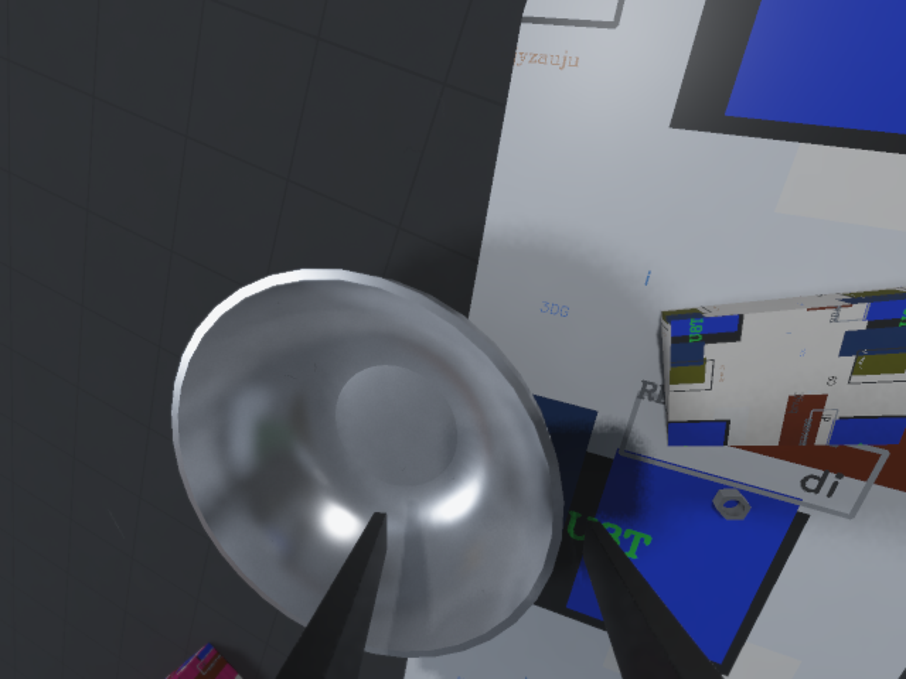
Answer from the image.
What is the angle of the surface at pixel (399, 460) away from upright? 90°.
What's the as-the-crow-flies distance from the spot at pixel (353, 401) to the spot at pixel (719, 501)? 0.150 metres.
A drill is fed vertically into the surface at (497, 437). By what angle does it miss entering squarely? 34°.
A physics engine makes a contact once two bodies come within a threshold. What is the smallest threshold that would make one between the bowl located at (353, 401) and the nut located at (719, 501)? 0.065 metres.
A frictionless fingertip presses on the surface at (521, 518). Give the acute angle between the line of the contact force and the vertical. 55°.
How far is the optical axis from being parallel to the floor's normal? 22°.
